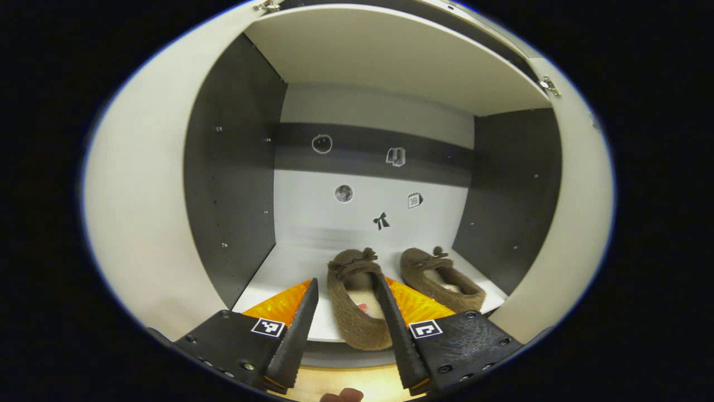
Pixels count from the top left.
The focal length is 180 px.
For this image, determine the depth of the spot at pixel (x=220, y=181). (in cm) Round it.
It's roughly 16 centimeters from the lens.
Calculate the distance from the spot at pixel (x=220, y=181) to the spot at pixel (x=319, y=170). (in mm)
roughly 203 millimeters
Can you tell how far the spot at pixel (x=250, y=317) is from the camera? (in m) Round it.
Estimated at 0.07 meters.
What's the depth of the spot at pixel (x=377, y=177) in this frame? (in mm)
353 millimeters from the camera.
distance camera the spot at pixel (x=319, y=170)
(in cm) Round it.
I'd estimate 34 centimeters.
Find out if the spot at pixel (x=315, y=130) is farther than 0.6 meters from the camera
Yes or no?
No
